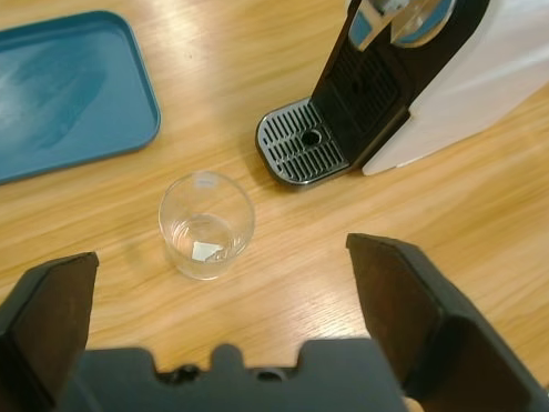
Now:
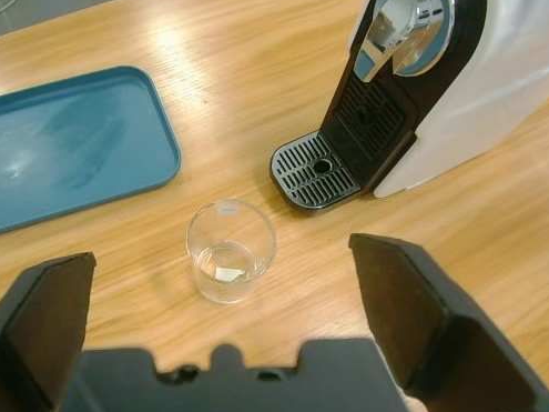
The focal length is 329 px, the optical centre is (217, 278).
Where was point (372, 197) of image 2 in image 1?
[360, 174]
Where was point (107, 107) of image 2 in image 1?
[81, 56]
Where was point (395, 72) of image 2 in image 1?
[392, 41]
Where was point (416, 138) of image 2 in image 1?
[409, 115]
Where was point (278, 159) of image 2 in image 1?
[265, 127]
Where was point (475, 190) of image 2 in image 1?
[466, 172]
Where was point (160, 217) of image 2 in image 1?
[136, 184]
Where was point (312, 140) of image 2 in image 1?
[302, 108]
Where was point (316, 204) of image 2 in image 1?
[302, 180]
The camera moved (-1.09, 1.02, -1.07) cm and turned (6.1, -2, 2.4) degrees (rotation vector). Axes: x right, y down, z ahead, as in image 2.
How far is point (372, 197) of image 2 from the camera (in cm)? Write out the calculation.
In image 1: (360, 174)
Lens distortion: small
With the camera's turn undone = (360, 174) rotated by (-6.1, 2, -2.4) degrees = (366, 204)
Disparity in y = 204 − 197 = 7 px, too small to triangulate
Depth by eye ≈ 36.6 cm
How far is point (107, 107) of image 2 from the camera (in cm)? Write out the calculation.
In image 1: (81, 56)
Lens distortion: small
With the camera's turn undone = (81, 56) rotated by (-6.1, 2, -2.4) degrees = (94, 111)
Disparity in x = 94 − 107 = -13 px
Pixels from centre = 94 − 217 = -123 px
Depth = (focal length × move right − pixels from centre × move ahead) ÷ disparity = (329 × (-1.09) − (-123) × (-1.07)) ÷ (-13) = (-358.61 − 131.61) ÷ (-13) = -490.22 ÷ (-13) = 37.7 cm
